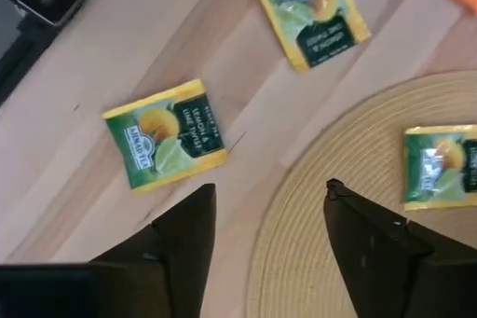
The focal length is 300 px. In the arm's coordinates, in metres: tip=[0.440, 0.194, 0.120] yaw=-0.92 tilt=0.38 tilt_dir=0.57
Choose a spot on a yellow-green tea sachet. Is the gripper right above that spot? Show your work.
Yellow-green tea sachet: pixel (167, 131)
Where the gripper would land: (256, 174)
Gap right in the image ~ -0.065 m
Gap up in the image ~ 0.032 m
Image right, in the arm's axes = (cos(yaw), sin(yaw)) = (cos(-0.92), sin(-0.92)) = (0.606, -0.796)
Image up, in the arm's axes = (-sin(yaw), cos(yaw)) = (0.796, 0.606)
Move = gap right * image right + gap up * image up = -0.065 * (0.606, -0.796) + 0.032 * (0.796, 0.606) = (-0.014, 0.071) m
New position = tip + move = (0.440, 0.194) + (-0.014, 0.071) = (0.426, 0.265) m
Distance to move = sqrt((-0.014)**2 + 0.071**2) = 0.072 m
Lined up (within 0.02 m)? 0.072 >= 0.02, so no
